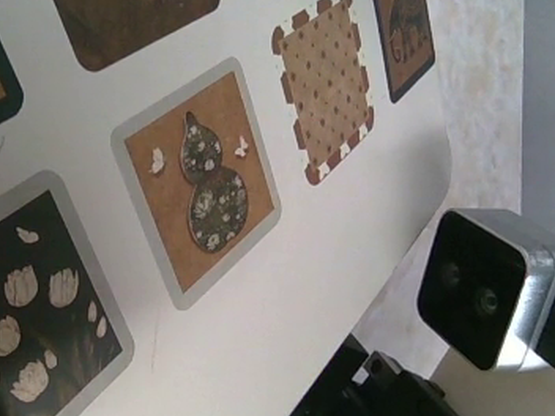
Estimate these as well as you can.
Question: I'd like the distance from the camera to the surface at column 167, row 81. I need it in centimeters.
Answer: 11.3cm.

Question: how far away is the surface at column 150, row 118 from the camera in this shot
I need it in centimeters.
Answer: 11.0cm.

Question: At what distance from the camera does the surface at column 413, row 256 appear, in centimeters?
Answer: 42.2cm.

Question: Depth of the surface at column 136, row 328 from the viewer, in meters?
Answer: 0.108m.

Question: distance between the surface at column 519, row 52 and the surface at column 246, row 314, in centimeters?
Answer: 53.3cm.

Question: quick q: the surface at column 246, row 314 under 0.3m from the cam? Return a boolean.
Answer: True

